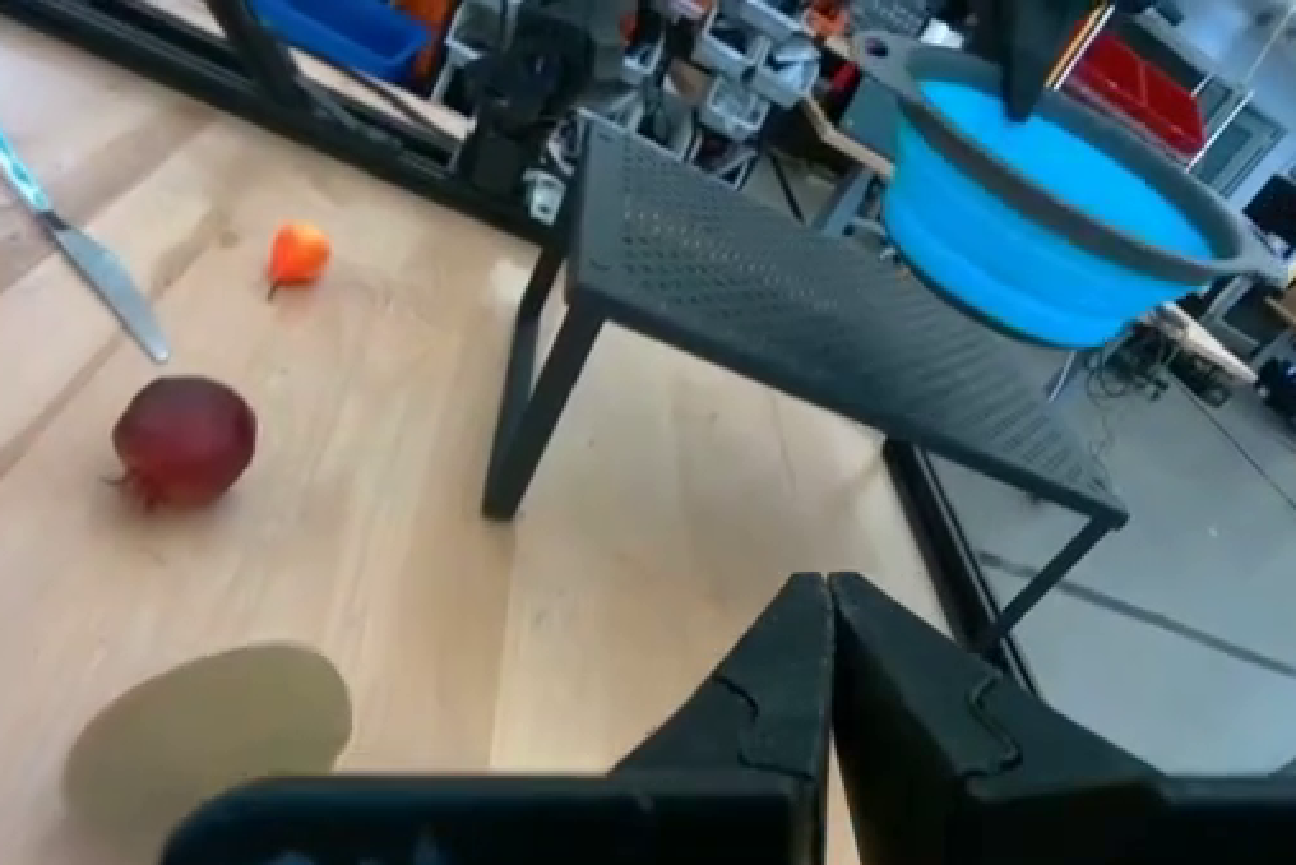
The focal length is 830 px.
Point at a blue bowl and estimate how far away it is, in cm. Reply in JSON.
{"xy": [1052, 225], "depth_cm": 34.3}
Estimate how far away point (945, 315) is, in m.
0.550
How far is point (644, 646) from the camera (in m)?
0.391
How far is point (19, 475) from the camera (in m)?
0.298
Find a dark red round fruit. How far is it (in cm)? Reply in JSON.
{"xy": [184, 432], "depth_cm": 30.2}
